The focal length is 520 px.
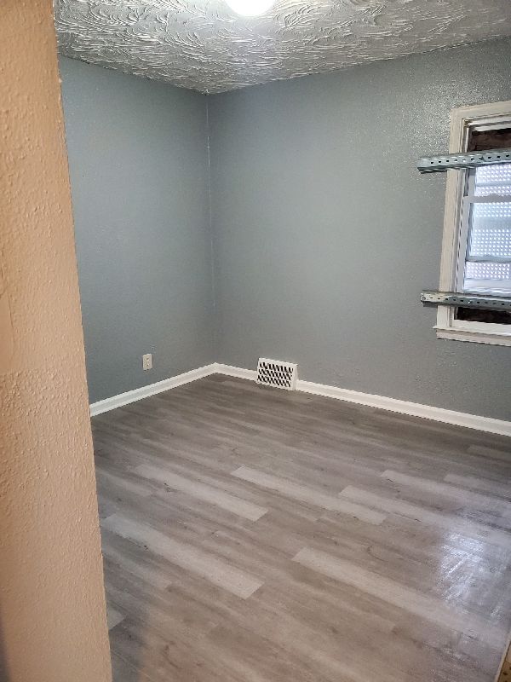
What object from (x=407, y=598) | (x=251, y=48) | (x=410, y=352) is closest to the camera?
(x=407, y=598)

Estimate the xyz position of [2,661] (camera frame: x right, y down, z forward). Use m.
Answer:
(-0.40, 0.51, 0.82)

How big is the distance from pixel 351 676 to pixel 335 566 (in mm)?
502

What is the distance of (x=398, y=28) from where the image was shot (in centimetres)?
267

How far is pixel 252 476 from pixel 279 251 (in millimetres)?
1852

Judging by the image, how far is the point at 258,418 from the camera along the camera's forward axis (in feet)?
11.6

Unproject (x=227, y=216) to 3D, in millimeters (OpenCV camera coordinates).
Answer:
(-222, -1000, 4188)

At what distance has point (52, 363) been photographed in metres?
0.81

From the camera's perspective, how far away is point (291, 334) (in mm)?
4039

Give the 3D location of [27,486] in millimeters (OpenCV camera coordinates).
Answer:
(-352, 225, 808)

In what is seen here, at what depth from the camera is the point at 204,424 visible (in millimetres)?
3438

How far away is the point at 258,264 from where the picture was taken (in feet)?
13.4

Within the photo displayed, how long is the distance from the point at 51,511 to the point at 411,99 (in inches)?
126

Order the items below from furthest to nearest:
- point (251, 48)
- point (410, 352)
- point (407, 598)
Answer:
point (410, 352), point (251, 48), point (407, 598)

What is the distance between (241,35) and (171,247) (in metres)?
1.64

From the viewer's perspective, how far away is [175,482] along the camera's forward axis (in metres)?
2.68

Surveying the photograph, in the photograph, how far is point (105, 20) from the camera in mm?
2500

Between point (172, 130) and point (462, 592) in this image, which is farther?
point (172, 130)

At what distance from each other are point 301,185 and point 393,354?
4.47 feet

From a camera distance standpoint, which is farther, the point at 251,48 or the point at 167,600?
the point at 251,48

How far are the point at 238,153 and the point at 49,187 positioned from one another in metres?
3.48

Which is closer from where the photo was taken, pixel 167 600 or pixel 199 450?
pixel 167 600

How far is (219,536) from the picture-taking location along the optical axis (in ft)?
7.28
